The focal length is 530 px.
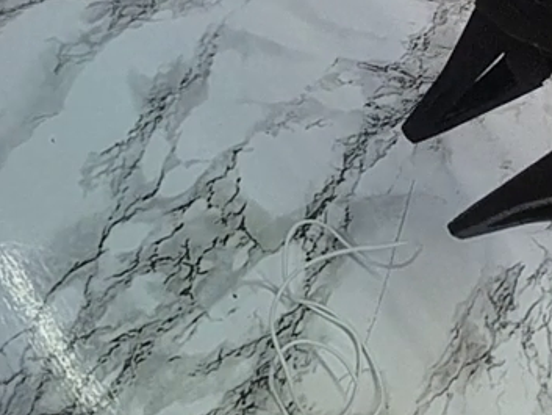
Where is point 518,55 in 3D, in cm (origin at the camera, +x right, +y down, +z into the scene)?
(10.7, -6.5, 20.8)

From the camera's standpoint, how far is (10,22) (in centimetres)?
24.8

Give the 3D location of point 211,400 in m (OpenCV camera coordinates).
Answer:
(-0.025, 0.080, 0.207)

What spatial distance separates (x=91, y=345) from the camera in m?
0.200

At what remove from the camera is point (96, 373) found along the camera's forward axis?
0.196 meters

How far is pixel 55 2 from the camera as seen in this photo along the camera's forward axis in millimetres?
262

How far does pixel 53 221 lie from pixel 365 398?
16.1 centimetres

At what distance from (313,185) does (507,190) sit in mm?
106

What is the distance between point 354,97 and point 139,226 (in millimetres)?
147

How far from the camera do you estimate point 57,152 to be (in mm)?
228

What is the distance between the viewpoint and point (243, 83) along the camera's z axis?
27.8 cm

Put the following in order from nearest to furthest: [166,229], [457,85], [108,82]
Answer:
[457,85]
[166,229]
[108,82]

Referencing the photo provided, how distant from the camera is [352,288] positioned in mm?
250

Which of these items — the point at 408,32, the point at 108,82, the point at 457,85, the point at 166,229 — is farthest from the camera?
the point at 408,32

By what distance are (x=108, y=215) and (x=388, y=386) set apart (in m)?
0.151

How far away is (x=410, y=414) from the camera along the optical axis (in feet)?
0.765

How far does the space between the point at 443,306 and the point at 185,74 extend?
18.1 cm

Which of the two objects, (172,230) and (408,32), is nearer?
(172,230)

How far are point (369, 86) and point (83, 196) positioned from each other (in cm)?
17.8

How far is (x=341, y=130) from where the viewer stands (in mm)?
287

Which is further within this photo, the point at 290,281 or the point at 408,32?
the point at 408,32

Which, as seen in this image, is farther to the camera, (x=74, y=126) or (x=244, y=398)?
(x=74, y=126)

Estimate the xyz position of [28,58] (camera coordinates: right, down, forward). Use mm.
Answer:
(-125, -77, 243)
